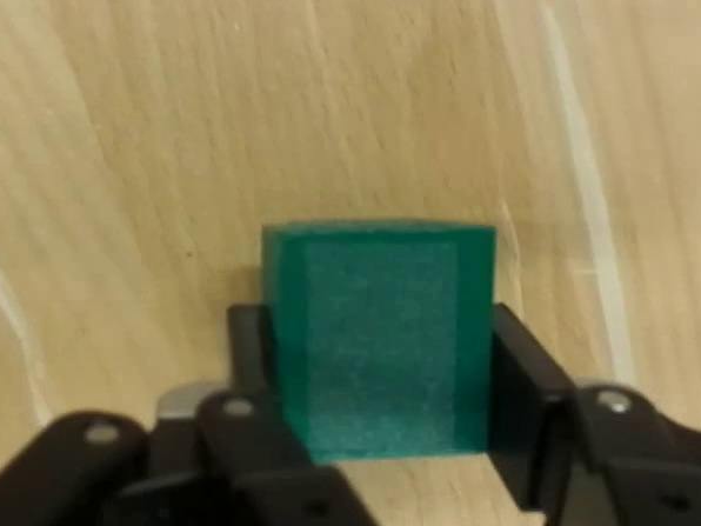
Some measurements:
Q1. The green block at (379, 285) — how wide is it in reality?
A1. Approximately 3.8 cm.

